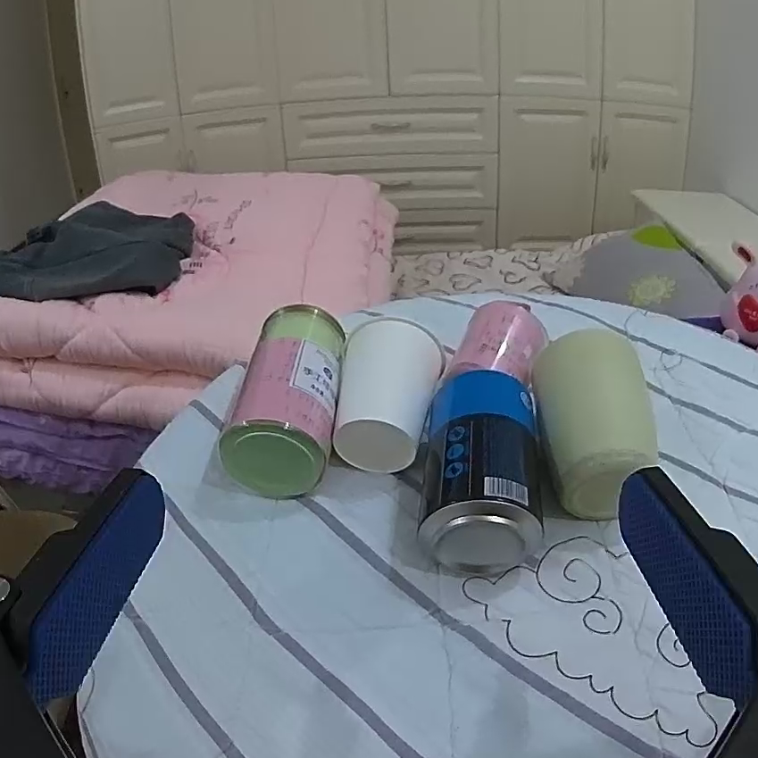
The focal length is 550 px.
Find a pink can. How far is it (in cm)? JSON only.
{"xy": [499, 336], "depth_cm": 37.8}
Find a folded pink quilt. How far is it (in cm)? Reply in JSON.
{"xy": [187, 299], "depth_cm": 92.2}
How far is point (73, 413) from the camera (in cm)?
87.6
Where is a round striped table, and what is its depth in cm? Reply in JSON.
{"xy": [363, 691], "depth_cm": 21.4}
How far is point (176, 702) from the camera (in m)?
0.20
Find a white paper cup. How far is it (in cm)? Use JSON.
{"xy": [387, 395], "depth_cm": 33.7}
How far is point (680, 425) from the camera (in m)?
0.36
